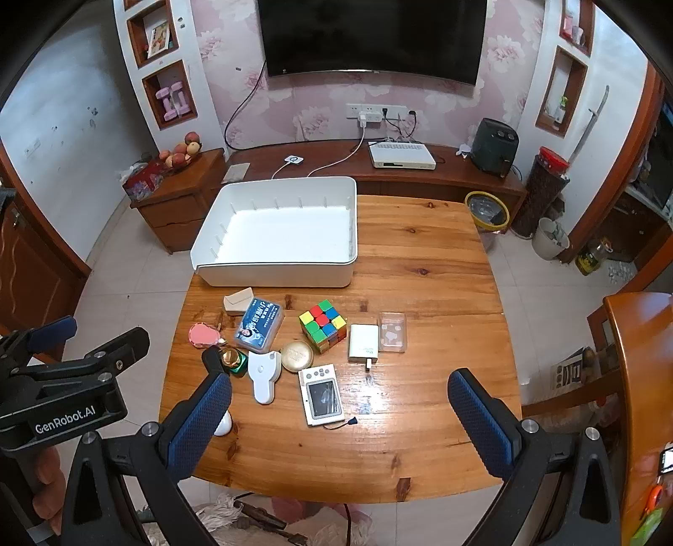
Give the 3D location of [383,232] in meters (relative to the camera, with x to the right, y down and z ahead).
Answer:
(0.089, -0.133, 0.530)

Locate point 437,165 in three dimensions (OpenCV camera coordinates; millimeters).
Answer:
(495, -671, 1141)

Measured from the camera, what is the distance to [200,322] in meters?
0.432

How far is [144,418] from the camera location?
2.847 ft

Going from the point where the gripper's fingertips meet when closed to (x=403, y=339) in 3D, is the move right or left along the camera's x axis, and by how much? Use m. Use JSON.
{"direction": "right", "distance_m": 0.101}

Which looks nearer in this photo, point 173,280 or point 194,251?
point 194,251

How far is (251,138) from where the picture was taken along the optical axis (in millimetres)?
1229

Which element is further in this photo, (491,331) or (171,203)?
(171,203)

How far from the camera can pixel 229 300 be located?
427 mm

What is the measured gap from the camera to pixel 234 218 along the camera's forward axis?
56.1 cm

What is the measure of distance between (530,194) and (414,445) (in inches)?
58.54

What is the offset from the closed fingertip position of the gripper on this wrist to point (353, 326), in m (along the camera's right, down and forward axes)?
(0.019, 0.011, 0.269)

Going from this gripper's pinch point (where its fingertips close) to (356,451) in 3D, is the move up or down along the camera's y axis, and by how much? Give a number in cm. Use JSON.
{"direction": "down", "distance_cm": 18.7}

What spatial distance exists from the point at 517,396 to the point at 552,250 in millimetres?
1356

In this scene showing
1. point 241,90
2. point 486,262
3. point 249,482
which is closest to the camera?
point 249,482

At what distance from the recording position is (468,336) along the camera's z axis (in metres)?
0.409

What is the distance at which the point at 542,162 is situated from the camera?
93.2 centimetres

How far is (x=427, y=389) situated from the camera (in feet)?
1.212

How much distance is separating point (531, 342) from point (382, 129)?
136.7cm

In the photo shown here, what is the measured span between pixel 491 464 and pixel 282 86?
58.15 inches

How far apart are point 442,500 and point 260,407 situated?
0.877 m

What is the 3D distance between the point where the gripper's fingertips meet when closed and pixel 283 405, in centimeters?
28.1

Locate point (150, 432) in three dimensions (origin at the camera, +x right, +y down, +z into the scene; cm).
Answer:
(-6.6, 4.7, 6.2)

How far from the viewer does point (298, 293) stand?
0.459 m

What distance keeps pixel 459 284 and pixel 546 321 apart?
3.514 ft

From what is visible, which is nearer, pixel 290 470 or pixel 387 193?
pixel 290 470

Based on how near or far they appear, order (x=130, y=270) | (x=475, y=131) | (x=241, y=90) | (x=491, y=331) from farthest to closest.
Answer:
1. (x=130, y=270)
2. (x=475, y=131)
3. (x=241, y=90)
4. (x=491, y=331)
